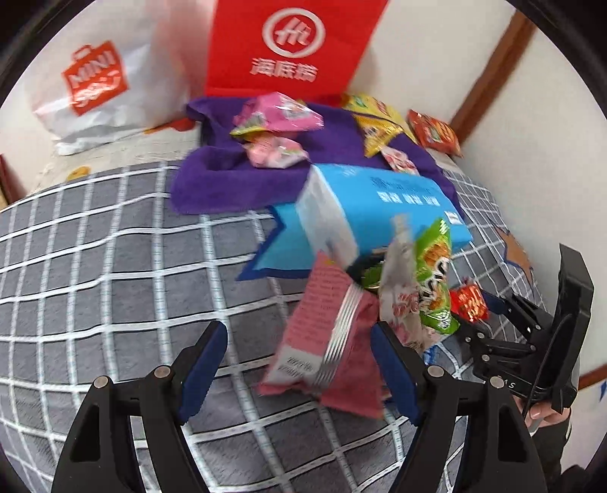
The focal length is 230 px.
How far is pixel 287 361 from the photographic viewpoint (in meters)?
0.114

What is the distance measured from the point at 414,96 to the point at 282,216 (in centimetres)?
54.8

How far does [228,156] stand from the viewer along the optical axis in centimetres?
21.0

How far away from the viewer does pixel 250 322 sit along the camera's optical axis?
0.150 meters

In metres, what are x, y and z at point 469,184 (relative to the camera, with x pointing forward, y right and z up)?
(0.407, 0.392, 0.181)

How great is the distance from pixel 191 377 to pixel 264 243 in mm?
131

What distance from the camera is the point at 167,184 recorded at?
0.186m

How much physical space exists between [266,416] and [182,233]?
149mm

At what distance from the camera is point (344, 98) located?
1.191 feet

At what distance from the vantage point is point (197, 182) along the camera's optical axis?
164 mm

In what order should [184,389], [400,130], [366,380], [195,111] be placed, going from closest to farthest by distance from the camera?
[184,389] → [366,380] → [195,111] → [400,130]

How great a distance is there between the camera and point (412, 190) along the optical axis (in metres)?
0.184

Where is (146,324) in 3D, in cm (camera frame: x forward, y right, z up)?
(12.7, -10.2, -4.0)

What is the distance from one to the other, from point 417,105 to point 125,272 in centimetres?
70.0

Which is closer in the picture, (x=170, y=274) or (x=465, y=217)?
(x=170, y=274)

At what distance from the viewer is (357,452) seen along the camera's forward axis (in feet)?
0.368

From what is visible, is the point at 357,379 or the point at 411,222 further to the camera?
the point at 411,222

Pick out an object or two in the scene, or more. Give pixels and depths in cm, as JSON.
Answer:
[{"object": "pink packet", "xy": [326, 341], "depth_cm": 11.3}]
